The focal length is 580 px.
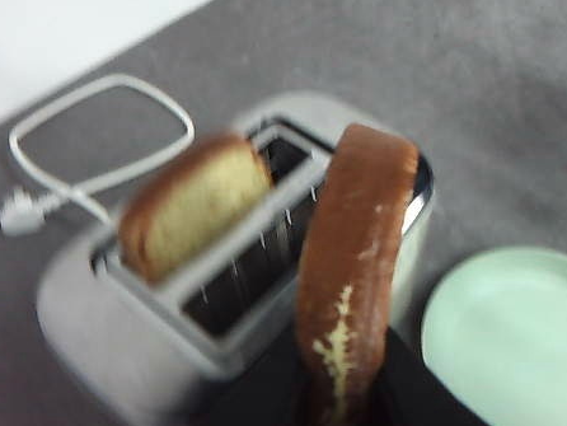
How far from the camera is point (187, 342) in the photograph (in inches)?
12.80

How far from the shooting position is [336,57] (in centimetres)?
74.4

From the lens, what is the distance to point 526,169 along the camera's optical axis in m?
0.612

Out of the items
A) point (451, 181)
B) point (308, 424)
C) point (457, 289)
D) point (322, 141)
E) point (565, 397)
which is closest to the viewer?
point (308, 424)

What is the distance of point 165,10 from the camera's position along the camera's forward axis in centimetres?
79.9

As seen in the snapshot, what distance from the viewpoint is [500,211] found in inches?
23.00

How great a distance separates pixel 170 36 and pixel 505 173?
0.473 m

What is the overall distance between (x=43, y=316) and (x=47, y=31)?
0.458 meters

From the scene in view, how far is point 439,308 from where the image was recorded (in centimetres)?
50.7

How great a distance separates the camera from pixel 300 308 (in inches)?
3.65

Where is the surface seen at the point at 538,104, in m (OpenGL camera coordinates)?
(0.307, 0.130, -0.669)

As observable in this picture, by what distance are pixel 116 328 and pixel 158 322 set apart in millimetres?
23

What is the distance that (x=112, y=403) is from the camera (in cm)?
31.3

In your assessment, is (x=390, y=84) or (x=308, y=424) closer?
(x=308, y=424)

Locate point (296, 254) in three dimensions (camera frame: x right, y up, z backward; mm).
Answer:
(10, -30, -415)

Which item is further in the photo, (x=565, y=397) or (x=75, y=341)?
(x=565, y=397)

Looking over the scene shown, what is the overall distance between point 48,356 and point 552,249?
0.477 m

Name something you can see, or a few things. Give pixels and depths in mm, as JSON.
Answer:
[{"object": "bread", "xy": [351, 267], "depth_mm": 89}]
